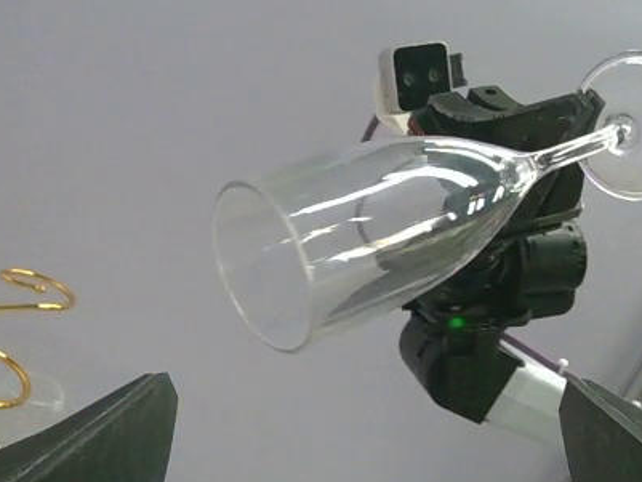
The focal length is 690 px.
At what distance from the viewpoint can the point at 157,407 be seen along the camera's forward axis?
5.49 inches

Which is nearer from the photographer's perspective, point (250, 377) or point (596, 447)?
point (596, 447)

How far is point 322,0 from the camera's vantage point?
774mm

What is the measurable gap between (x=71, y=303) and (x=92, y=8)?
1.065 ft

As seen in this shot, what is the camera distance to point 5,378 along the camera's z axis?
2.747 feet

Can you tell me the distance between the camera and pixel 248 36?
2.556 ft

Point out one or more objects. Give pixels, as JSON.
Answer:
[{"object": "glass", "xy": [370, 231]}]

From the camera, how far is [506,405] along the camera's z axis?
0.49 m

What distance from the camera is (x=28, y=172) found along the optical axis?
79.8cm

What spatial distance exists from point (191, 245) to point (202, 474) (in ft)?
0.98

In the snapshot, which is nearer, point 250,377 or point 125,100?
point 125,100

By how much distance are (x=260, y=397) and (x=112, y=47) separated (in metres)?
0.44

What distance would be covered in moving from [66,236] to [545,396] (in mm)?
569

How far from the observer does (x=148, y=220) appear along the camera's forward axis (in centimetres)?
81.5

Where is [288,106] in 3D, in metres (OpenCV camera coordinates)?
(-0.034, -0.149, 0.795)

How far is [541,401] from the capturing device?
49.3cm

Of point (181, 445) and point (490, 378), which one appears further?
point (181, 445)

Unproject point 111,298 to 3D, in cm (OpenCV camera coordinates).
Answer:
(-24.5, 6.9, 82.9)
